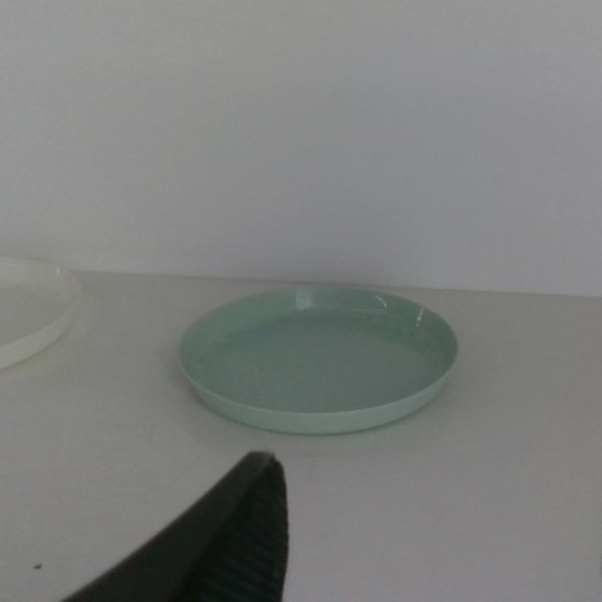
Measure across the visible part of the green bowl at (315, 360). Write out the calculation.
Actual size ≈ 18.1 cm
Edge pixels: (181, 361), (454, 361)
Size in the image = 454 - 181 = 273 px
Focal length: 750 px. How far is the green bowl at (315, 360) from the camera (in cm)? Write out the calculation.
Distance from the camera = focal length · actual size / size in the image = 750 · 18.1 / 273 = 49.7 cm
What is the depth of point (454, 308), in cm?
62.9
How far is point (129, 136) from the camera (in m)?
0.611
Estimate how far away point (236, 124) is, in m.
0.602
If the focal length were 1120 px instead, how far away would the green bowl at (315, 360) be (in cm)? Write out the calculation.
Distance from the camera = focal length · actual size / size in the image = 1120 · 18.1 / 273 = 74.3 cm
